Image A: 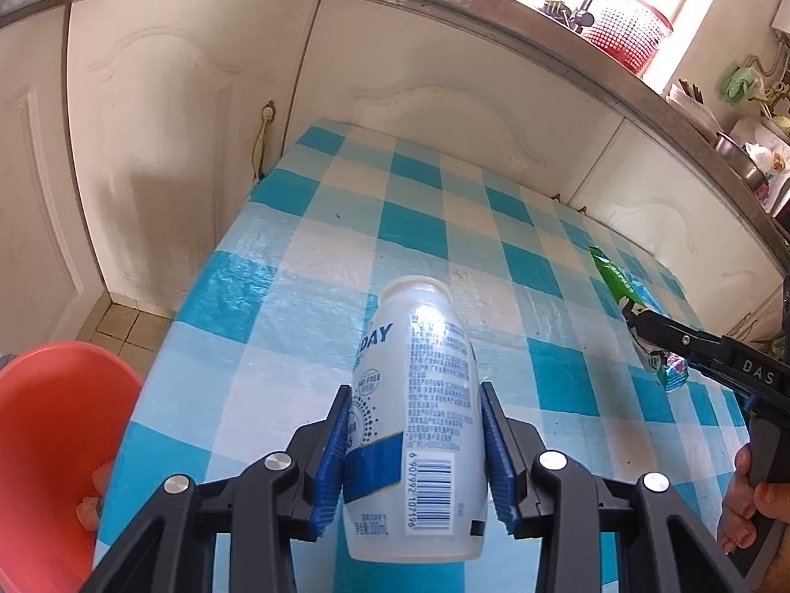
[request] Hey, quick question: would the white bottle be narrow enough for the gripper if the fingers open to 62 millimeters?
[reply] yes
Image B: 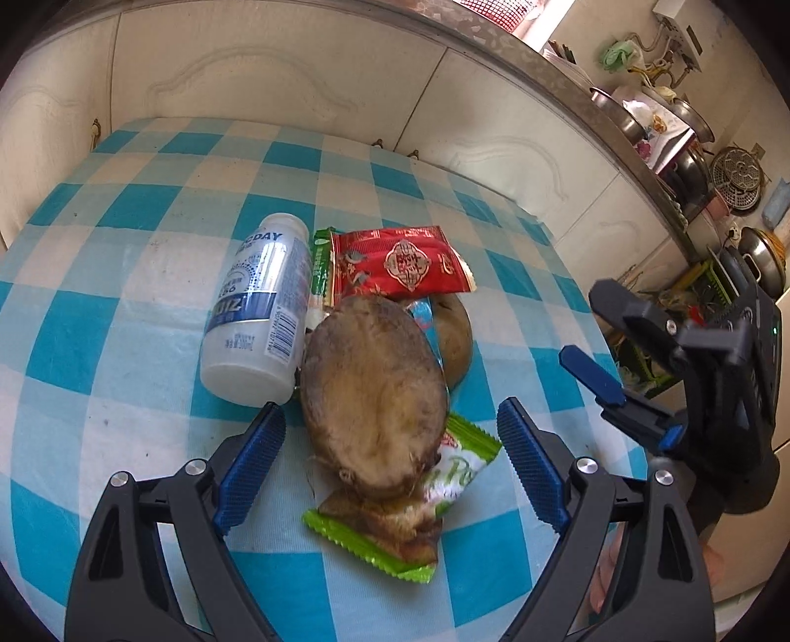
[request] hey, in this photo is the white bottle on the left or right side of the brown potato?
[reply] left
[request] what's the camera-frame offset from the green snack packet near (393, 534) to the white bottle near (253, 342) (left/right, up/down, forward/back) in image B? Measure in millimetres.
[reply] 48 to the left; 72 up; 4 forward
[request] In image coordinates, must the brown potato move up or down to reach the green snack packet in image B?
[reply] down
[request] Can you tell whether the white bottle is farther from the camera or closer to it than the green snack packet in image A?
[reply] closer
